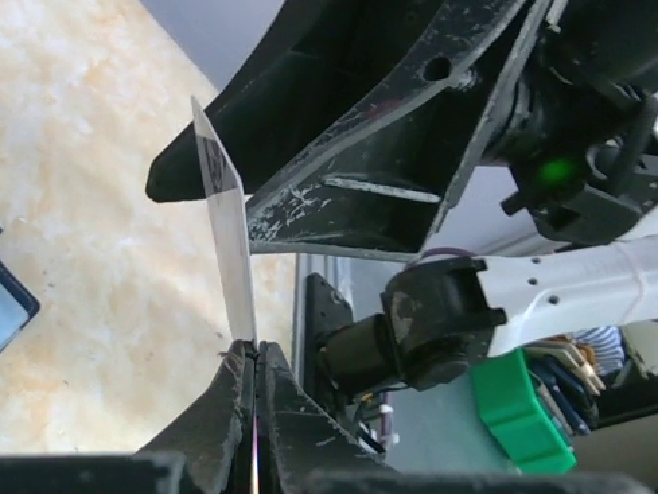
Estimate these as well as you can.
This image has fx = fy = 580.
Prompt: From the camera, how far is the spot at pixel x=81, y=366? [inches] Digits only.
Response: 11.5

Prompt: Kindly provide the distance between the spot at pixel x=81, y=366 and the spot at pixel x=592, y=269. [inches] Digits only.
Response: 14.3

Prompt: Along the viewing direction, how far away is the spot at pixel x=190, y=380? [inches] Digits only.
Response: 14.3

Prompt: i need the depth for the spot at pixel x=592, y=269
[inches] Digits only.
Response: 17.8

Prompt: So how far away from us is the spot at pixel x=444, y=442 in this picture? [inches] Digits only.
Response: 27.4

